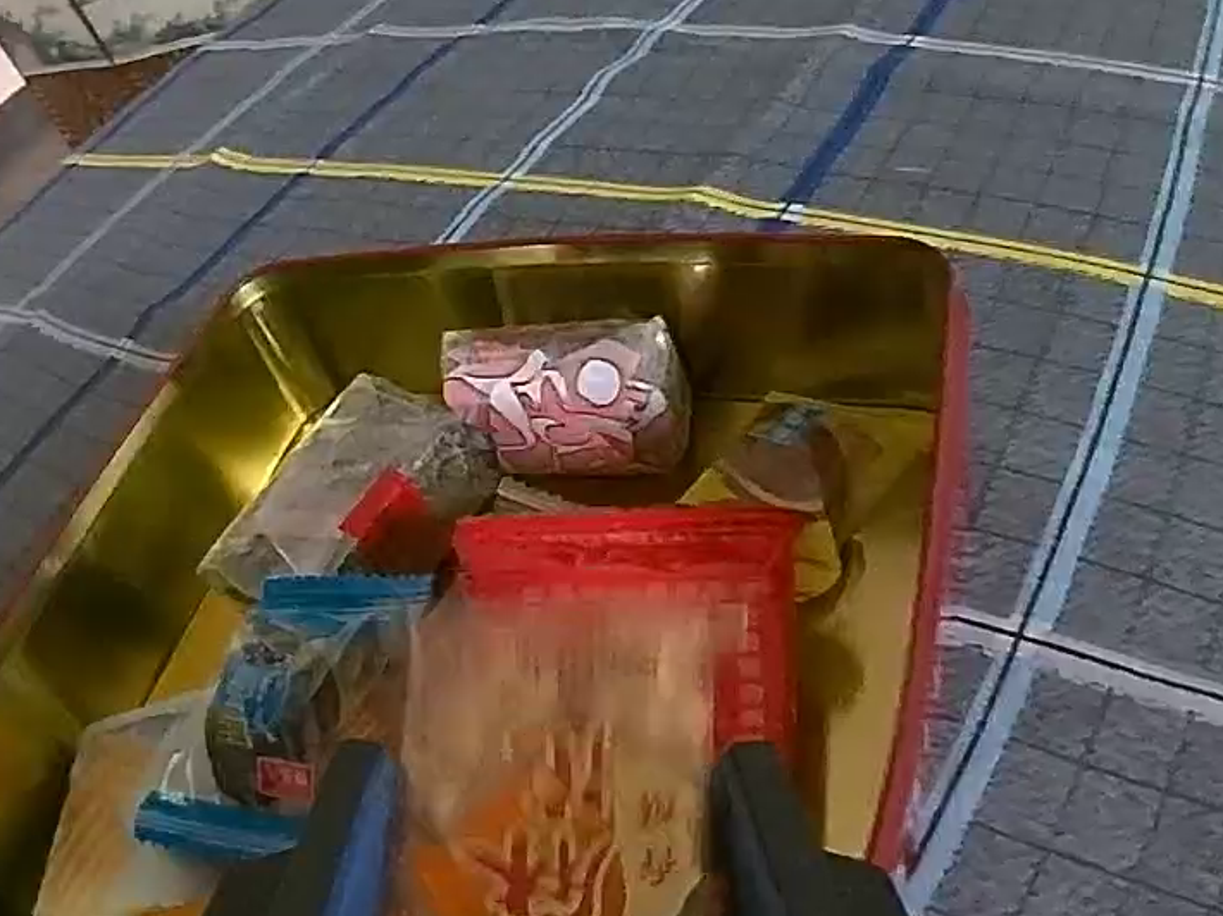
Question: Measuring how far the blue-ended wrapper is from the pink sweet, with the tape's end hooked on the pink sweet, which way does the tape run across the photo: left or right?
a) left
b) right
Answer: a

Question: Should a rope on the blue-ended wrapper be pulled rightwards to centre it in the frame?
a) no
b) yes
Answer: b

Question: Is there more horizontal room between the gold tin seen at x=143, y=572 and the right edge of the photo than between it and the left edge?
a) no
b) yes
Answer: b

